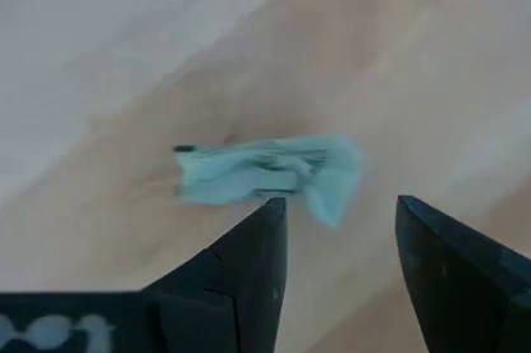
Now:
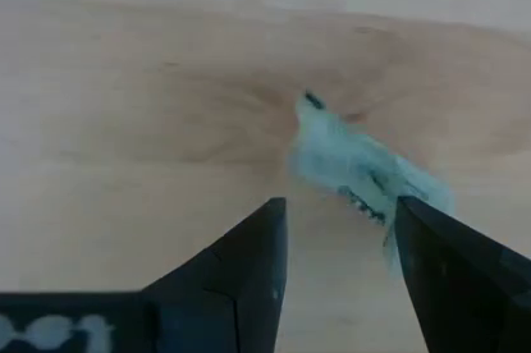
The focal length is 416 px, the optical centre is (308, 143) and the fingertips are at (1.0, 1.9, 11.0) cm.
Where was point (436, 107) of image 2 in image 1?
[291, 81]
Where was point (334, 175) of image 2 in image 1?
[234, 185]
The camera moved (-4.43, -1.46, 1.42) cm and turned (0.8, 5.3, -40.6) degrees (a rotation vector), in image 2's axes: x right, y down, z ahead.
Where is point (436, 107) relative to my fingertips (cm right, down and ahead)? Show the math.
In image 1: (291, 81)
Lens distortion: small
Corrected for the turn = (291, 81) rotated by (-0.8, -5.3, 40.6) degrees = (298, 77)
Disparity in x = 298 - 436 = -138 px
Pixels from centre = 298 - 308 = -10 px
Depth = (focal length * move right - pixels from centre * move ahead) / disparity = (416 * (-4.43) - (-10) * 1.42) / (-138) = (-1842.88 - (-14.2)) / (-138) = -1828.68 / (-138) = 13.3 cm
Right of the camera = (x - centre x) * depth / focal length = (436 - 308) * 13.3 / 416 = 4.1 cm
Down from the camera = (y - centre y) * depth / focal length = (107 - 143) * 13.3 / 416 = -1.2 cm
Offset = (right, down, depth) - fingertips = (4.1, -1.2, 13.3) - (1.0, 1.9, 11.0) = (3.1, -3.1, 2.3) cm
Between the fingers? no
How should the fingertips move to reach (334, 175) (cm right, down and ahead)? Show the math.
In image 1: (234, 185)
Lens distortion: small
Corrected for the turn = (234, 185) rotated by (-0.8, -5.3, 40.6) degrees = (185, 118)
Disparity in x = 185 - 334 = -149 px
Pixels from centre = 185 - 308 = -123 px
Depth = (focal length * move right - pixels from centre * move ahead) / disparity = (416 * (-4.43) - (-123) * 1.42) / (-149) = (-1842.88 - (-174.66)) / (-149) = -1668.22 / (-149) = 11.2 cm
Right of the camera = (x - centre x) * depth / focal length = (334 - 308) * 11.2 / 416 = 0.7 cm
Down from the camera = (y - centre y) * depth / focal length = (175 - 143) * 11.2 / 416 = 0.9 cm
Offset = (right, down, depth) - fingertips = (0.7, 0.9, 11.2) - (1.0, 1.9, 11.0) = (-0.3, -1.0, 0.2) cm
Between the fingers? yes
